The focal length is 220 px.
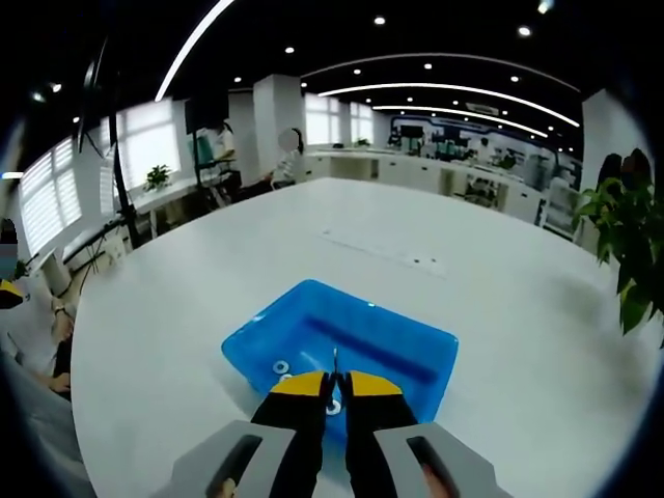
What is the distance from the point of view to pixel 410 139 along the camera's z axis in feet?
14.570

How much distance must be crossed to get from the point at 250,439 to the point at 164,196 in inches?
84.33

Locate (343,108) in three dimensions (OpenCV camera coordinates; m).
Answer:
(0.252, -4.481, 5.042)

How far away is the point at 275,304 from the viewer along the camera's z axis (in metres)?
0.205

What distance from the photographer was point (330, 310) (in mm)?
226

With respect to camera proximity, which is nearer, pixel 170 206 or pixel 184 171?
pixel 170 206

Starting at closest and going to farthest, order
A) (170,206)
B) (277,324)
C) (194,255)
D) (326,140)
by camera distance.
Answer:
1. (277,324)
2. (194,255)
3. (170,206)
4. (326,140)

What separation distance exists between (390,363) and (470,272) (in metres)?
0.239

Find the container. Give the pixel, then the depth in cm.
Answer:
[342,336], 22.6 cm

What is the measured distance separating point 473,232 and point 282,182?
6.332 feet

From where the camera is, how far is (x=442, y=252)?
0.386 m

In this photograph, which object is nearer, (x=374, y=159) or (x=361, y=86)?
(x=374, y=159)

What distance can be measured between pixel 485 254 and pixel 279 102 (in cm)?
416.0

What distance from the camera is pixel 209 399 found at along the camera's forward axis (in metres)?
0.158

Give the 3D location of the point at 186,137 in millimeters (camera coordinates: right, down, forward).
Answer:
(-2846, -2476, 2937)

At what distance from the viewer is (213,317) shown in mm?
255

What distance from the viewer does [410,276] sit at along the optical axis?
32.5 centimetres

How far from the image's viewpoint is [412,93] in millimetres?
4157
